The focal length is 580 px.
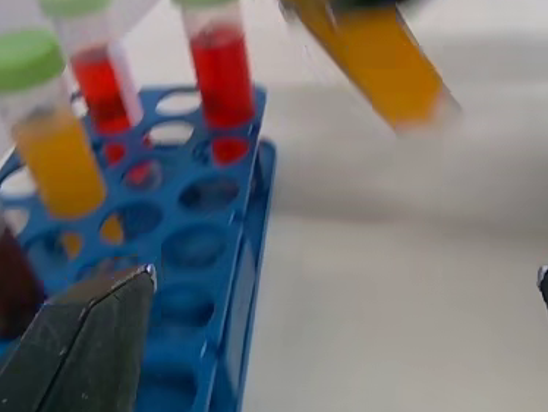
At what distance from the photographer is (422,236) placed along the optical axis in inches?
11.02

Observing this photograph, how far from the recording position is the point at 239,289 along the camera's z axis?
0.23m

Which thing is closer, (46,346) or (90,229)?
(46,346)

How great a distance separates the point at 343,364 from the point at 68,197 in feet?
0.44

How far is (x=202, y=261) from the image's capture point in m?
0.24

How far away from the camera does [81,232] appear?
9.69 inches

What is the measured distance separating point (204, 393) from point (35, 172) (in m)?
0.12

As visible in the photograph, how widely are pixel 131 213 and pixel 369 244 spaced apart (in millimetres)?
113

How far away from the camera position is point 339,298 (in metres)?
0.26

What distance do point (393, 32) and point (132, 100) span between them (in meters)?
0.16

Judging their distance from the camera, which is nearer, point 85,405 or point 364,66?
point 85,405

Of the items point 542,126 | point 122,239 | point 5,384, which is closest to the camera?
point 5,384

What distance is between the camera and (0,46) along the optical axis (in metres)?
0.22

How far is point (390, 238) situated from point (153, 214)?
11.4cm

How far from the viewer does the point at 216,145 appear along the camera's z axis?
29.2cm

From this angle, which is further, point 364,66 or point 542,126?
point 542,126

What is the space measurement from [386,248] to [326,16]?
0.12 meters

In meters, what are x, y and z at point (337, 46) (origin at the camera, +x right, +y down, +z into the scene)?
(0.022, -0.054, 0.201)

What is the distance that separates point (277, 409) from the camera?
21.6 cm

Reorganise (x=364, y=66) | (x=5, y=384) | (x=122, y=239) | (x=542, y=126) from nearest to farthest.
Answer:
1. (x=5, y=384)
2. (x=364, y=66)
3. (x=122, y=239)
4. (x=542, y=126)

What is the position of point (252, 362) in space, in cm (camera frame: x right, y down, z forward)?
(-0.9, 6.5, 23.5)

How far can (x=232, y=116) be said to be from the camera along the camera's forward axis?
0.30 m

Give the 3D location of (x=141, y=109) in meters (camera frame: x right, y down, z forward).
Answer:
(-0.070, -0.050, 0.312)
